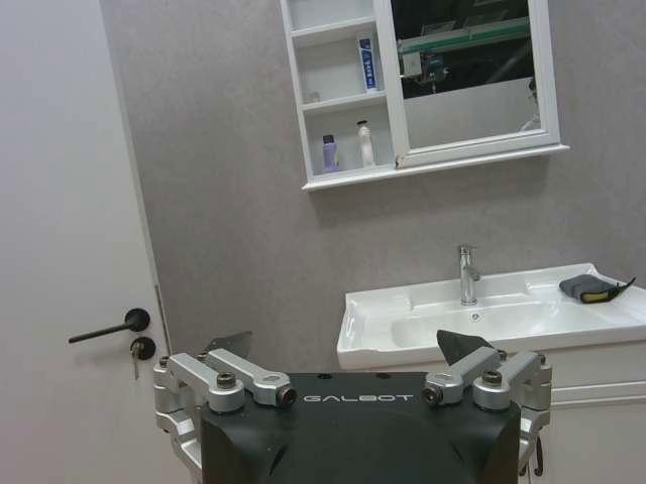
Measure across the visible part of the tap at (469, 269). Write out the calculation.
Real size ~ 19.3 cm
Opposite edges: (468, 245), (471, 304)
Apparent size = sqrt((471 - 468)**2 + (304 - 245)**2) = 59 px
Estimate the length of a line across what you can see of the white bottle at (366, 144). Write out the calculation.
Real size ~ 14.0 cm
Opposite edges: (363, 121), (369, 165)
Apparent size = sqrt((369 - 363)**2 + (165 - 121)**2) = 44 px
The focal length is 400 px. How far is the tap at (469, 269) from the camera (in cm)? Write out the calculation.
Depth = focal length * real size / apparent size = 400 * 19.3 / 59 = 130.8 cm
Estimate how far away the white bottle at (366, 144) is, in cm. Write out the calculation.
Depth = focal length * real size / apparent size = 400 * 14.0 / 44 = 127.3 cm
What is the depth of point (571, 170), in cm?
125.0
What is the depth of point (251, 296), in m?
1.414
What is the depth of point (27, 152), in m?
0.822
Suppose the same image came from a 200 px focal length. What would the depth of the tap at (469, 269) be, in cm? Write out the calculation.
Depth = focal length * real size / apparent size = 200 * 19.3 / 59 = 65.4 cm
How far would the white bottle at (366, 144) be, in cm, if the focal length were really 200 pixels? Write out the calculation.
Depth = focal length * real size / apparent size = 200 * 14.0 / 44 = 63.6 cm
